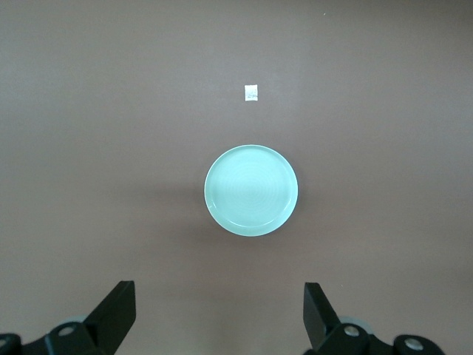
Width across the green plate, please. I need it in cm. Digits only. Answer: 18.4
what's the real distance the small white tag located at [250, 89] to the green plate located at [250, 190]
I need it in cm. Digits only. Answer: 19.8
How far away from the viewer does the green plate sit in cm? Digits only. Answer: 58.1
